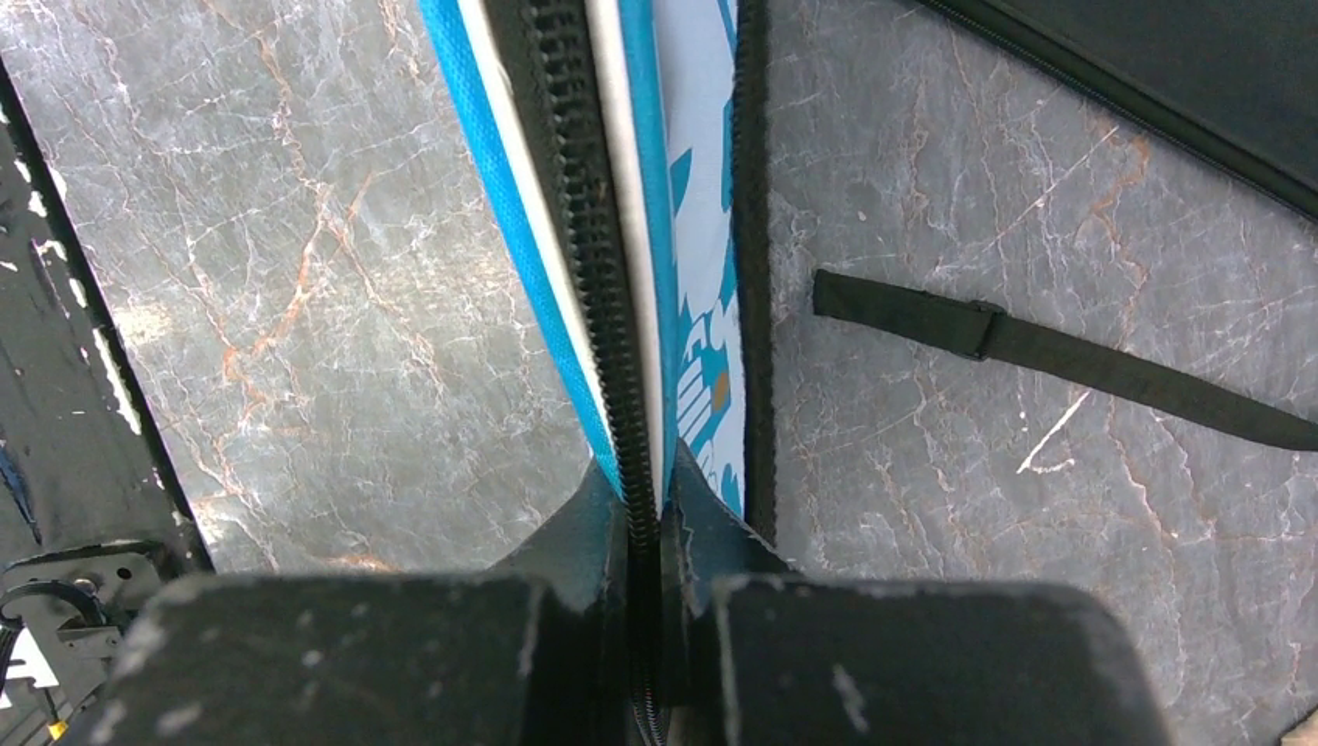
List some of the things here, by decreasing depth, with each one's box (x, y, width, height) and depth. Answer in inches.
black strap: [813, 270, 505, 181], 10.7 in
black bag: [813, 0, 505, 451], 9.2 in

